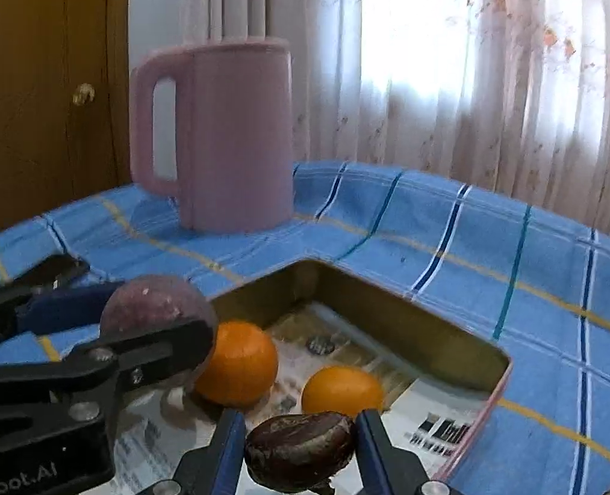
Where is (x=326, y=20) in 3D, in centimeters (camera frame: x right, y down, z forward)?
(6.4, -66.7, 92.2)

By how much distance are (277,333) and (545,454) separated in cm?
18.5

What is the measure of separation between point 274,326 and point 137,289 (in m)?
0.127

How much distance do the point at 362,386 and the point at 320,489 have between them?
0.061 meters

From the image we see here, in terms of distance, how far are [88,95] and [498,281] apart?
1039 millimetres

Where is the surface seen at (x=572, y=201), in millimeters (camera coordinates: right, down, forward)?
(1409, -328, 1593)

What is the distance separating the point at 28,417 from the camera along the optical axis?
0.054m

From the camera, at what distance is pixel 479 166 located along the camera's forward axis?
1.261m

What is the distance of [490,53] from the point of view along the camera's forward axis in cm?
109.4

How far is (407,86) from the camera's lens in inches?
44.04

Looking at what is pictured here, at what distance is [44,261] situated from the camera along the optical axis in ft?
1.067

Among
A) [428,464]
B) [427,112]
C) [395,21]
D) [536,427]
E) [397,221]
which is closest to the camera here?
[428,464]

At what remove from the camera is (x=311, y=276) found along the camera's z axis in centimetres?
24.6

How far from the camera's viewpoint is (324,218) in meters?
0.435

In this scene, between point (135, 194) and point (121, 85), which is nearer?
point (135, 194)

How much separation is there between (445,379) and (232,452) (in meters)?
0.148

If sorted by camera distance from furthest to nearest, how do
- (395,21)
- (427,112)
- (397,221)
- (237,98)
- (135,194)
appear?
1. (427,112)
2. (395,21)
3. (135,194)
4. (397,221)
5. (237,98)

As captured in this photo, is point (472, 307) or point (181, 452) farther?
point (472, 307)

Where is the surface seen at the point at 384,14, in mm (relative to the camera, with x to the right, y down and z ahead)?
(241, -738, 965)

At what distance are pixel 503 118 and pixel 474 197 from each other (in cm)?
108.2

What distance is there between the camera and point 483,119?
1.203 m

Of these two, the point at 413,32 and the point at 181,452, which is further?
the point at 413,32

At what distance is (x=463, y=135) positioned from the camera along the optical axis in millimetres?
1259
